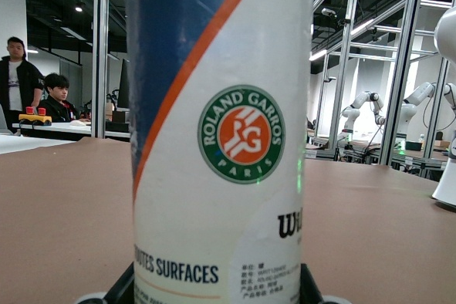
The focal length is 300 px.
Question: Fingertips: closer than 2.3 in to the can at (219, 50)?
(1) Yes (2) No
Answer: 2

